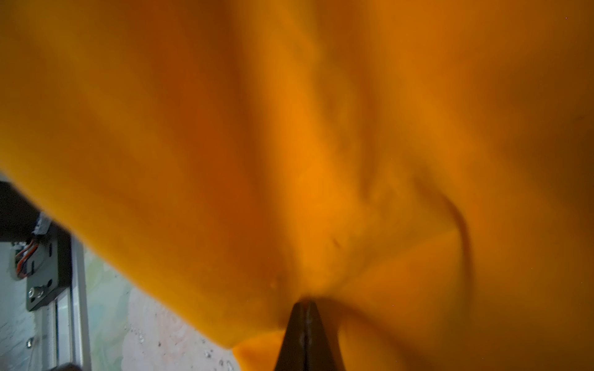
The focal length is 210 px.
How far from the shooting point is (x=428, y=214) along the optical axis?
0.255 feet

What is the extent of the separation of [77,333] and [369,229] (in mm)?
295

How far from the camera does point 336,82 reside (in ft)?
0.24

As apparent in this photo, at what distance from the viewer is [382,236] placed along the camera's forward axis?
0.268ft

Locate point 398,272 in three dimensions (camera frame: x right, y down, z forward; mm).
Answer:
(39, 30, 84)

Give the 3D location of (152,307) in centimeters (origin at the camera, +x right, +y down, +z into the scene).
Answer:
(-12.1, 8.7, 16.9)

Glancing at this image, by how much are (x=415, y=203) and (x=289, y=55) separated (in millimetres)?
67

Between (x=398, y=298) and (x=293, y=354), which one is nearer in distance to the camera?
(x=293, y=354)

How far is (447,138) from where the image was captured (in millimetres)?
75

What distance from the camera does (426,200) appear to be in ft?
0.26

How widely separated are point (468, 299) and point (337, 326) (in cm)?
5.1

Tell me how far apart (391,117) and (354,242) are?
4.6 centimetres

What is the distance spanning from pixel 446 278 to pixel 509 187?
0.120 feet

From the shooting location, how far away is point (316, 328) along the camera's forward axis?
0.245ft

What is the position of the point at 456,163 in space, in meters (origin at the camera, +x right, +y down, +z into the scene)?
(0.055, -0.010, 0.075)

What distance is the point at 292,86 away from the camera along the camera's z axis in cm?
7.4

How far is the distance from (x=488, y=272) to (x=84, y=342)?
0.32 meters

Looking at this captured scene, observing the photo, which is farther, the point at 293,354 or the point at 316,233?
the point at 316,233

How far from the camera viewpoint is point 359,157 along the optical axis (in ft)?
0.25

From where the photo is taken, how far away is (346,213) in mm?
81
